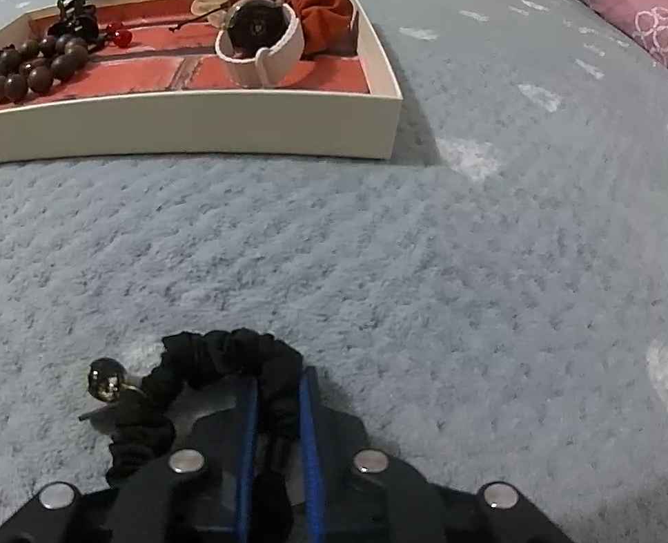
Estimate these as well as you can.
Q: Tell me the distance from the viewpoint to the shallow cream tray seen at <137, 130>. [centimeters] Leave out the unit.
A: 17.6
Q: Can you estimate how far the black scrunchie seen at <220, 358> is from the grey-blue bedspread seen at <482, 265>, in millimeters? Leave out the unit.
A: 107
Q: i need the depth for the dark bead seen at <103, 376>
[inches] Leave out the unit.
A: 4.3
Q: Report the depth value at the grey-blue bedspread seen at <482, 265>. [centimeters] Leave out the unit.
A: 16.4
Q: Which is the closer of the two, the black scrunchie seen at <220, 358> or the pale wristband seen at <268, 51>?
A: black scrunchie
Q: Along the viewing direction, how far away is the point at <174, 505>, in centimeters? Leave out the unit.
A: 6.3
